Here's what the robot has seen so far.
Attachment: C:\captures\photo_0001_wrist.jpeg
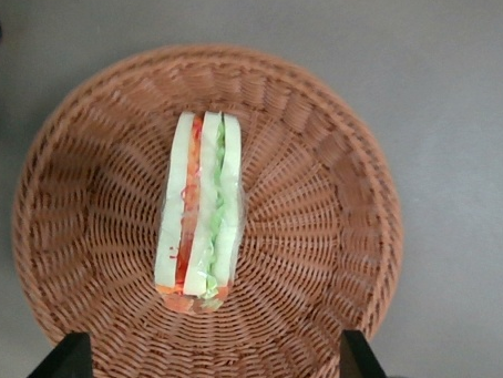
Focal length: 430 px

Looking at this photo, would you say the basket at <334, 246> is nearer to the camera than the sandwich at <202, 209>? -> No
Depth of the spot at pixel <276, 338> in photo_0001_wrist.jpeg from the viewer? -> 37.6 centimetres
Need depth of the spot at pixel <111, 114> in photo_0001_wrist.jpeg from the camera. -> 33.3 centimetres
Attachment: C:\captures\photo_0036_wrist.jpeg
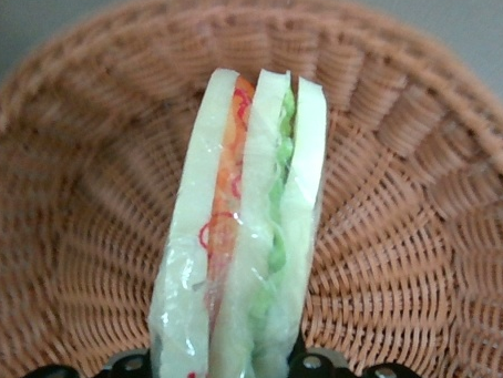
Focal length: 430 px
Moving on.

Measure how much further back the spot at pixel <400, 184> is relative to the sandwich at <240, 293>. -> 8.1 centimetres
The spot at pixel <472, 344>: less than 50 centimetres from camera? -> Yes
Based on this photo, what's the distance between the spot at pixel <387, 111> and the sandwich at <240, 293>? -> 11.0 centimetres
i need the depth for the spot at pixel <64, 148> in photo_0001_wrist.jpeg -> 32.8 centimetres
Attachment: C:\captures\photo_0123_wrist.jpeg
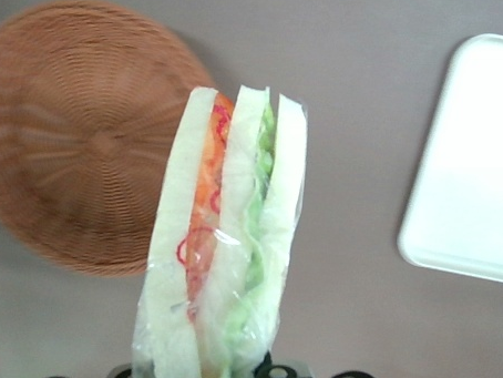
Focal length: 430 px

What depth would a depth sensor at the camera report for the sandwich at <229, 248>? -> 12.8 centimetres
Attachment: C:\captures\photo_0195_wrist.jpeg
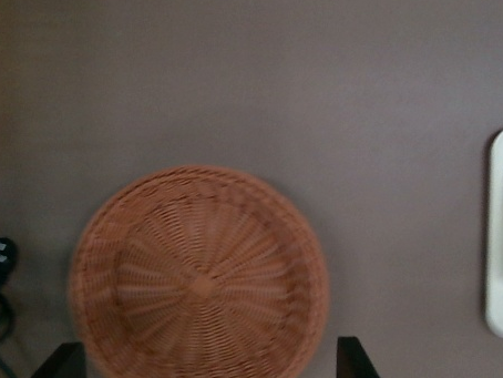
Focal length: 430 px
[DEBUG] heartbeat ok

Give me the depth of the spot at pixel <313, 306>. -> 48.8 centimetres
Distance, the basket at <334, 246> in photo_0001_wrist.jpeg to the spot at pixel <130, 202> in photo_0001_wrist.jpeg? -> 17.5 centimetres
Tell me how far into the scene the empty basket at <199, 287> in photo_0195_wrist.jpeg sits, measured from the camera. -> 52.8 centimetres
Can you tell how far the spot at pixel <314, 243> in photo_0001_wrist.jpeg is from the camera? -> 35.8 centimetres
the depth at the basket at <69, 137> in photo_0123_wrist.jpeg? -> 50.1 centimetres
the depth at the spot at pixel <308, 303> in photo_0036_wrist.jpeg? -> 21.8 centimetres
